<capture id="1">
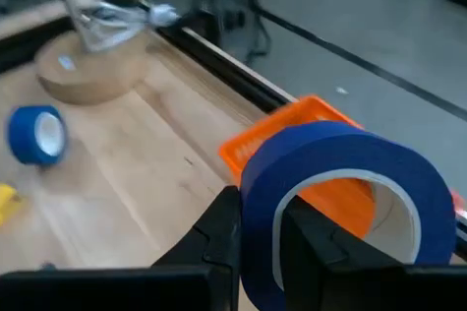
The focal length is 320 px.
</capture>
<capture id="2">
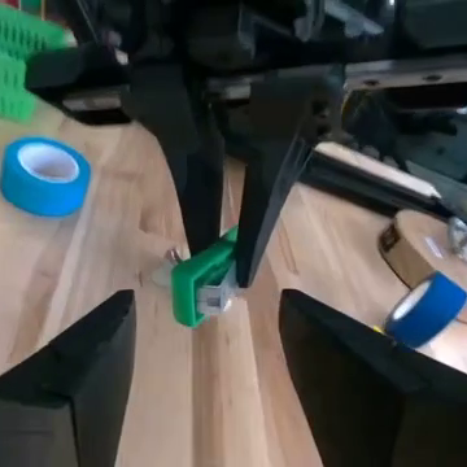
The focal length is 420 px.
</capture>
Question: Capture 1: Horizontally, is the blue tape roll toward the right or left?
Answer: left

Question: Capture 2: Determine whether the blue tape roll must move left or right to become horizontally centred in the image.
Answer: right

